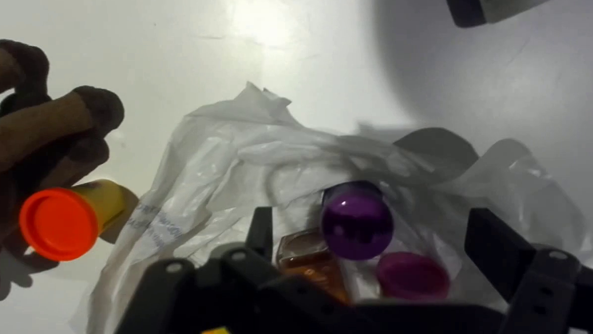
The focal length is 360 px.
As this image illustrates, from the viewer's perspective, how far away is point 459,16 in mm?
241

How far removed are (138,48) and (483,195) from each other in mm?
257

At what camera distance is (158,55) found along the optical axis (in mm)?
269

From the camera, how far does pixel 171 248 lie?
0.266 metres

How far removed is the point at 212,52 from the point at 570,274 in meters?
0.241

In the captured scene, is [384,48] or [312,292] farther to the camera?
[384,48]

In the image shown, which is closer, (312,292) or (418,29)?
(312,292)

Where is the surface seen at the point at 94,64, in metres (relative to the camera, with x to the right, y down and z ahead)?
(-0.152, -0.077, 0.276)

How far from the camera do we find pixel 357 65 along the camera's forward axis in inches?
10.03

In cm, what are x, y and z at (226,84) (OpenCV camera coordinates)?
(-5.1, -6.0, 26.8)

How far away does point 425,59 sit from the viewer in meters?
0.249

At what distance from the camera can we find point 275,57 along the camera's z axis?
25.9cm

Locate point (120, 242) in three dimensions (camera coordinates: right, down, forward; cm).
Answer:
(-11.8, 5.1, 24.5)

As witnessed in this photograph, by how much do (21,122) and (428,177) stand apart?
256mm

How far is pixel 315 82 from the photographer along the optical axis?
0.855ft

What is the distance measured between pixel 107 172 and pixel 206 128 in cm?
10.9

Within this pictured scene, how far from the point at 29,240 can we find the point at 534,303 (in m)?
0.293

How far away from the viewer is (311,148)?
0.821 ft

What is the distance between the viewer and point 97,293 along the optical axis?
24.5 cm

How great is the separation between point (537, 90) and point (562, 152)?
0.048 metres
